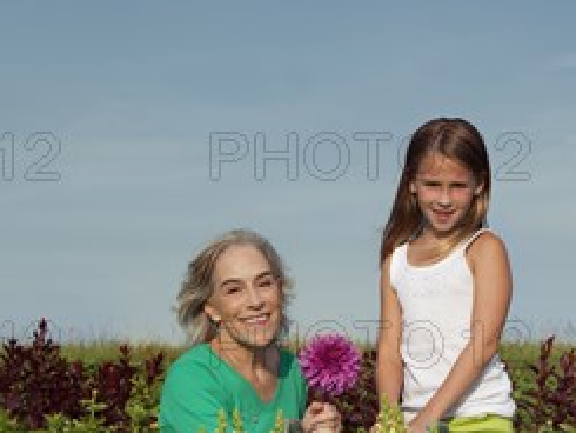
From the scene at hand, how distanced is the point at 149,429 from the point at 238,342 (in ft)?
12.0

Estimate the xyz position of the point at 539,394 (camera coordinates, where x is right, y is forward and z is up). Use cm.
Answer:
(167, 999, -118)

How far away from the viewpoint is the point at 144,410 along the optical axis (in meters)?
9.67

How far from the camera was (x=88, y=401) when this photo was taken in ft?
32.9

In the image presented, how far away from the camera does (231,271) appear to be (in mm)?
5831

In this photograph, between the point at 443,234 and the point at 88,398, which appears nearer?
the point at 443,234

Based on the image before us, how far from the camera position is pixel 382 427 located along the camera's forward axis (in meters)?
5.11

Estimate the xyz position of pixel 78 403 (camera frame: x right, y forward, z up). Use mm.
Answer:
(-1394, 10360, -1255)

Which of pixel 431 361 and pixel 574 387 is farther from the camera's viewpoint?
pixel 574 387

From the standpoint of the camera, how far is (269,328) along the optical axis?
582 centimetres

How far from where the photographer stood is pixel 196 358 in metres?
5.74

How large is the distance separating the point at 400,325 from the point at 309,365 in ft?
5.12

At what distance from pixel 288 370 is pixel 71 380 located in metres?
4.67

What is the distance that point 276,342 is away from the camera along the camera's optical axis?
19.5 feet

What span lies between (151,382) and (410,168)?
418 cm

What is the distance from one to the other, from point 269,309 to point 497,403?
3.74 feet

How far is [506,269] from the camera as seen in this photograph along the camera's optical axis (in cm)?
628

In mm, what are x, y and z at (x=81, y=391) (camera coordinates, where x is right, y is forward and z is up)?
(-1381, 10374, -1178)

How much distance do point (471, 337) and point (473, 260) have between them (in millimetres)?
334

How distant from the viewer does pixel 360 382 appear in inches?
400
